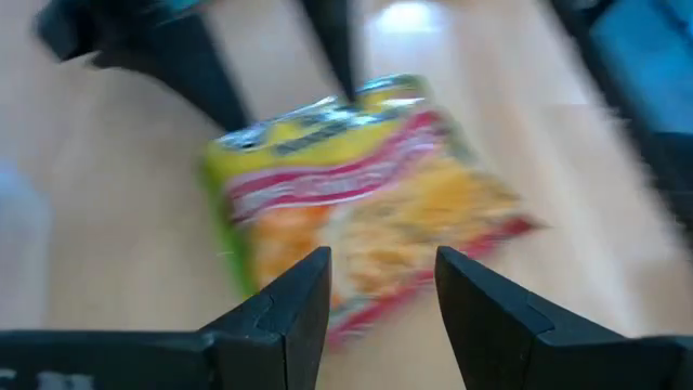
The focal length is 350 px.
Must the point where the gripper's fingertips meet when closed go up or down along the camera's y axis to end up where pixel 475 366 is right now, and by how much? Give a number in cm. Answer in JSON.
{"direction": "down", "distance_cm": 1.9}

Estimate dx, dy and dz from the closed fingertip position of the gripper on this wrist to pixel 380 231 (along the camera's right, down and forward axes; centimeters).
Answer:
(0.2, -0.6, 3.2)

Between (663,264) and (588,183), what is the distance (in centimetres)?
5.5

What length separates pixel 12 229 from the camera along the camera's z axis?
0.159 meters

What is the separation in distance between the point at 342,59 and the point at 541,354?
12.3 centimetres

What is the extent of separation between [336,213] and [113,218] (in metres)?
0.110

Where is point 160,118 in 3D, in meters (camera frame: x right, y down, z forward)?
(-0.106, -0.045, 0.196)

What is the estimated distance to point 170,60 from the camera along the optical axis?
0.154 metres

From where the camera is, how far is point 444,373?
0.147 m

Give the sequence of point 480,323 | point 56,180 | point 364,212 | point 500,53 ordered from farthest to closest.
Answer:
point 500,53
point 56,180
point 364,212
point 480,323

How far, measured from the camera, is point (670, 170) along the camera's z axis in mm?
211

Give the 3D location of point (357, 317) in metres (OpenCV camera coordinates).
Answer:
(0.003, 0.045, 0.132)

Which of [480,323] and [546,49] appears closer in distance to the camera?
[480,323]

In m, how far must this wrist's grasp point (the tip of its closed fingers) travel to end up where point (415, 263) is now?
0.035

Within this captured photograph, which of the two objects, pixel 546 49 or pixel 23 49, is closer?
pixel 23 49

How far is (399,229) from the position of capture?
143 mm

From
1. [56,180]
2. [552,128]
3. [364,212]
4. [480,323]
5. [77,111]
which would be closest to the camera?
[480,323]

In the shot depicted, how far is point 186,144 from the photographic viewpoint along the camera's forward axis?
0.621 feet

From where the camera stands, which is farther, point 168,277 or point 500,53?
point 500,53

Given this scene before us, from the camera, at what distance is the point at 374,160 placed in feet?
0.500

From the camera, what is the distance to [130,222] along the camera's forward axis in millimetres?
166

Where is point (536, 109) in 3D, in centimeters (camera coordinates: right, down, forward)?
(12.3, -5.8, 22.9)

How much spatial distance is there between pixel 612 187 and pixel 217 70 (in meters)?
0.229

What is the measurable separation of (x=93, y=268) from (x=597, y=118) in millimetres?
300

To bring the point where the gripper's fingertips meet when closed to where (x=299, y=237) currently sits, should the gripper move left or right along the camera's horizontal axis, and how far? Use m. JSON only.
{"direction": "left", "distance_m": 0.030}

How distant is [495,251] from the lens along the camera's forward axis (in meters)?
0.177

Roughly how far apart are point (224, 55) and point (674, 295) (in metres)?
0.285
